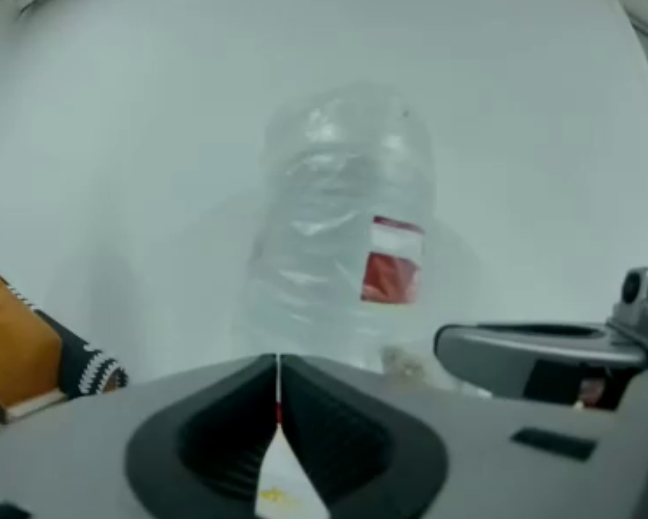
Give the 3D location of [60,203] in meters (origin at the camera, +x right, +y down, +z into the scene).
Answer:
(-0.991, -0.188, 0.689)

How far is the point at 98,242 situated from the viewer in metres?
0.661

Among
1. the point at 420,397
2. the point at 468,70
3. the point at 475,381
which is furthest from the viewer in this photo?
the point at 468,70

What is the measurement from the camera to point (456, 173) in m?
0.567

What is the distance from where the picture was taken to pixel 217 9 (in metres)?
0.654

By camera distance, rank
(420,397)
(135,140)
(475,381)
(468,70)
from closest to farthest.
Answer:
1. (420,397)
2. (475,381)
3. (468,70)
4. (135,140)

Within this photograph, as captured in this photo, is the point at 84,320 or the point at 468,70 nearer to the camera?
the point at 468,70

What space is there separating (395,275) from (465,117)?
0.520m

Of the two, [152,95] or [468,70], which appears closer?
[468,70]

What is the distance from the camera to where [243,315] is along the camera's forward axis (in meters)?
0.339

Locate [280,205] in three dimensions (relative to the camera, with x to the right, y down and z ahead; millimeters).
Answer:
(-53, -66, 313)

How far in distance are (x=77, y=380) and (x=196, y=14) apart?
133.7 centimetres

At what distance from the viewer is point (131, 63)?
68.0cm

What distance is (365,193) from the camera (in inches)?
11.53

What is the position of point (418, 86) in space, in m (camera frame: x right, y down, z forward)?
(0.254, -0.431, 0.581)

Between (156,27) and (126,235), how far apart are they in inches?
34.22

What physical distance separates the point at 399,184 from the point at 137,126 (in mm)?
854

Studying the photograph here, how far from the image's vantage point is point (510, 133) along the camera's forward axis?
1.818 ft

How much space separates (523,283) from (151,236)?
946 millimetres

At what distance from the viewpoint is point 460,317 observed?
554 millimetres

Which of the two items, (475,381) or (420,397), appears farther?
(475,381)

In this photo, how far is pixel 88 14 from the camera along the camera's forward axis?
29.02 inches

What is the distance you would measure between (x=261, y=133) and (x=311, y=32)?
0.372 m
